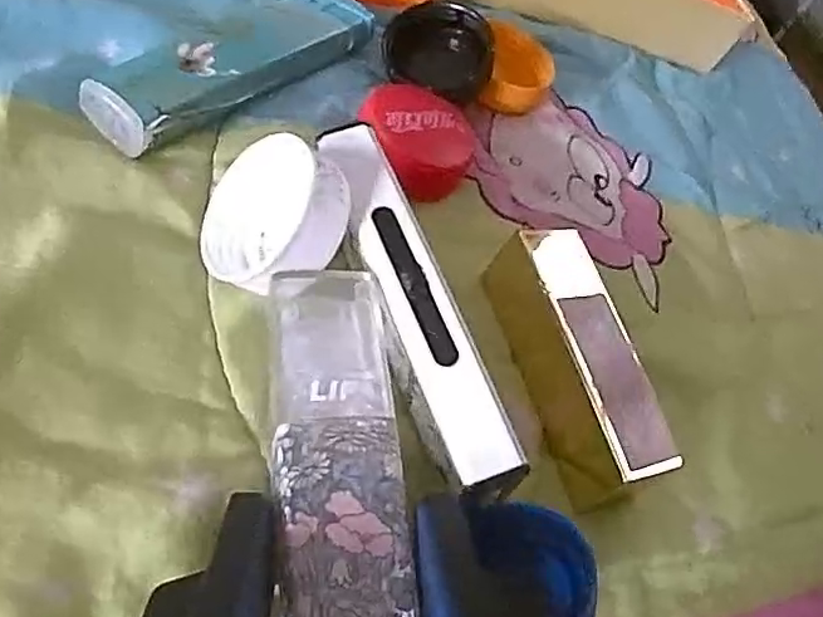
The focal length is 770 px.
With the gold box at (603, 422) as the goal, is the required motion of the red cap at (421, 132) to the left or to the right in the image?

right

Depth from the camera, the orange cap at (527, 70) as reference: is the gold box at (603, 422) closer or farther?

closer

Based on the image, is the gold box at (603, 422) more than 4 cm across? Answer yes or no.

no

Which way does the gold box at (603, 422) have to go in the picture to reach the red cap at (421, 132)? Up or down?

up

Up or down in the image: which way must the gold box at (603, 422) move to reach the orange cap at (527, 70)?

up

